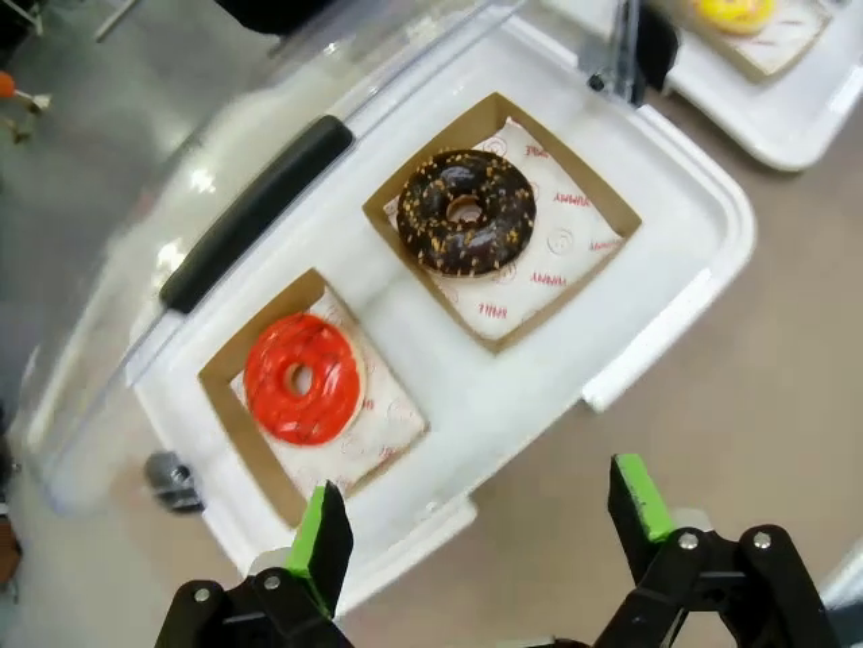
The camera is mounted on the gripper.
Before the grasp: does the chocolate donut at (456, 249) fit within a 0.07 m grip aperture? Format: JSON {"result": false}
